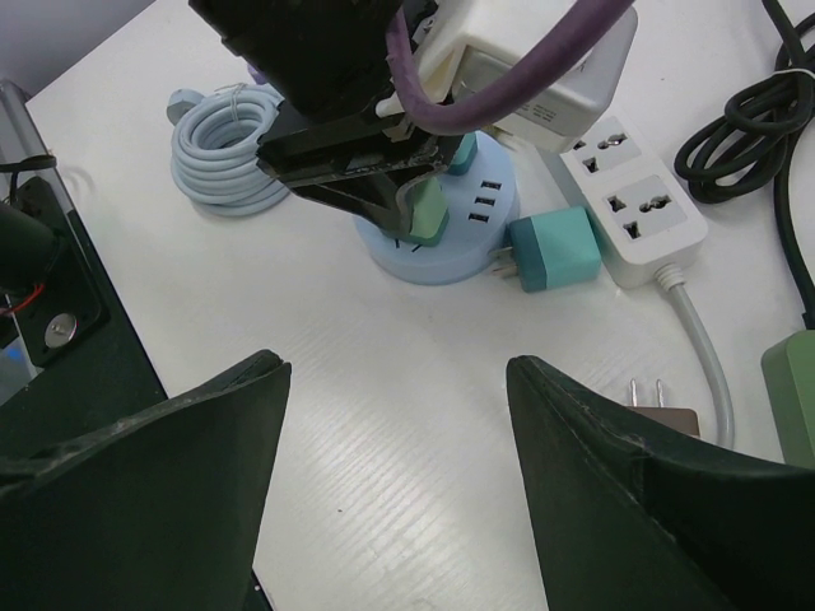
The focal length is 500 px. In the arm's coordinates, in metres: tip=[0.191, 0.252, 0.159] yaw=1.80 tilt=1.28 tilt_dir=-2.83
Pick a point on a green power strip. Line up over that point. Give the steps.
Green power strip: pixel (787, 363)
Spot straight below the gripper: (472, 435)
Offset right in the picture ≈ 0.153 m
Offset up in the picture ≈ 0.024 m
Picture right, in the arm's axes = (cos(yaw), sin(yaw)) = (cos(1.80), sin(1.80)) = (-0.227, 0.974)
Picture up, in the arm's axes = (-sin(yaw), cos(yaw)) = (-0.974, -0.227)
Move = offset right * picture right + offset up * picture up = 0.153 * (-0.227, 0.974) + 0.024 * (-0.974, -0.227) = (-0.058, 0.144) m
Target = tip + move = (0.191, 0.252) + (-0.058, 0.144) = (0.133, 0.396) m
Length of the move = sqrt((-0.058)^2 + 0.144^2) = 0.155 m
Lined up before the move (within 0.02 m)? 0.155 >= 0.02, so no
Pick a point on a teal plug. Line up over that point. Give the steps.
Teal plug: pixel (555, 253)
Spot straight below the gripper: (472, 435)
Offset right in the picture ≈ 0.056 m
Offset up in the picture ≈ 0.095 m
Picture right, in the arm's axes = (cos(yaw), sin(yaw)) = (cos(1.80), sin(1.80)) = (-0.227, 0.974)
Picture up, in the arm's axes = (-sin(yaw), cos(yaw)) = (-0.974, -0.227)
Move = offset right * picture right + offset up * picture up = 0.056 * (-0.227, 0.974) + 0.095 * (-0.974, -0.227) = (-0.105, 0.033) m
Target = tip + move = (0.191, 0.252) + (-0.105, 0.033) = (0.086, 0.285) m
Length of the move = sqrt((-0.105)^2 + 0.033^2) = 0.110 m
Lined up before the move (within 0.02 m)? 0.110 >= 0.02, so no
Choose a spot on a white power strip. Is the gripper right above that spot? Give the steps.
White power strip: pixel (650, 225)
Spot straight below the gripper: (472, 435)
Offset right in the picture ≈ 0.106 m
Offset up in the picture ≈ 0.104 m
Picture right, in the arm's axes = (cos(yaw), sin(yaw)) = (cos(1.80), sin(1.80)) = (-0.227, 0.974)
Picture up, in the arm's axes = (-sin(yaw), cos(yaw)) = (-0.974, -0.227)
Move = offset right * picture right + offset up * picture up = 0.106 * (-0.227, 0.974) + 0.104 * (-0.974, -0.227) = (-0.125, 0.080) m
Target = tip + move = (0.191, 0.252) + (-0.125, 0.080) = (0.066, 0.332) m
Length of the move = sqrt((-0.125)^2 + 0.080^2) = 0.148 m
Lined up (within 0.02 m)? 0.148 >= 0.02, so no
